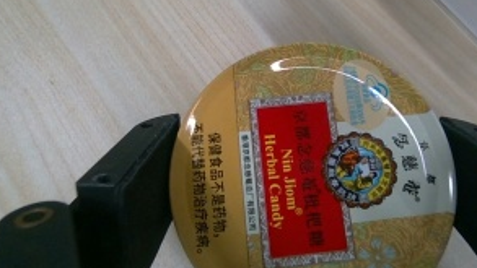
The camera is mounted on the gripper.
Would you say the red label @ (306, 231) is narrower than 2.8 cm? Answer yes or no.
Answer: yes
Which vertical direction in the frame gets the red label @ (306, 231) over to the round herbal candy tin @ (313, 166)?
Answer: up
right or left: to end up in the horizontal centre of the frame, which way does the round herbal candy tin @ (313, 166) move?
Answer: left
